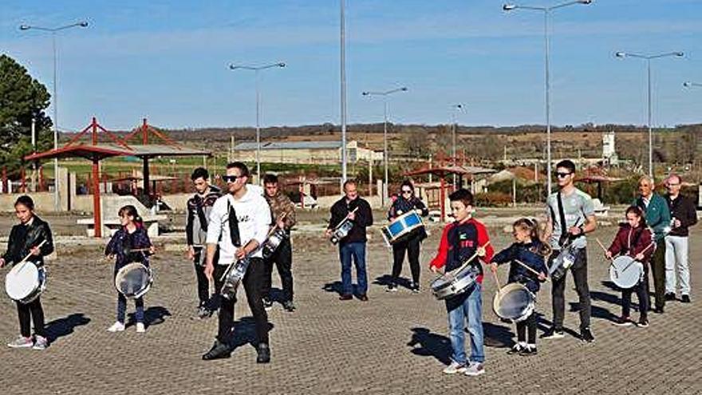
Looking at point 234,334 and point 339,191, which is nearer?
point 234,334

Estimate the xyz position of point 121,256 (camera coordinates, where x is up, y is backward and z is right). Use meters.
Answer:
(-0.69, -13.27, -2.67)

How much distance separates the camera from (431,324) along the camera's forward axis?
13742 mm

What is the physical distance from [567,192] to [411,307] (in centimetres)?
400

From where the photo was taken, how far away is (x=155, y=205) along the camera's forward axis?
37219mm

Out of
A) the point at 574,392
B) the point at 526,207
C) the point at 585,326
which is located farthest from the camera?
the point at 526,207

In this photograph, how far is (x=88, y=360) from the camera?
11469mm

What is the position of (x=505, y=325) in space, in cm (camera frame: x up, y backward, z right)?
(-151, -1341, 181)

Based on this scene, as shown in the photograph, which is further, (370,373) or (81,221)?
(81,221)

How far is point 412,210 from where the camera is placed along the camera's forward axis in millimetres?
16984

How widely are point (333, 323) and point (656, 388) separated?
524 cm

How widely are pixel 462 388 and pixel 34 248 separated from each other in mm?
5030

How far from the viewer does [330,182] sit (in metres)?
78.2

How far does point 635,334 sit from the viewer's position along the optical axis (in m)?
12.8

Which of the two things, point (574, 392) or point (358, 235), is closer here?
point (574, 392)

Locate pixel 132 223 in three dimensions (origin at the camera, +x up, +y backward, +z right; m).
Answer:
(-0.31, -13.33, -2.55)

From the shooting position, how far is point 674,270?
16.0 metres

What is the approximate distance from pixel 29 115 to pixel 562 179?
2599 inches

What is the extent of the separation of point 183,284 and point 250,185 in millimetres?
8272

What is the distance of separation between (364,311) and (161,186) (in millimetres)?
58330

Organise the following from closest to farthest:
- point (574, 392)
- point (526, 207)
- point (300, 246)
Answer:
1. point (574, 392)
2. point (300, 246)
3. point (526, 207)

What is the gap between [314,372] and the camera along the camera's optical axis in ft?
34.8

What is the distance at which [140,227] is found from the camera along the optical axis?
43.8 ft
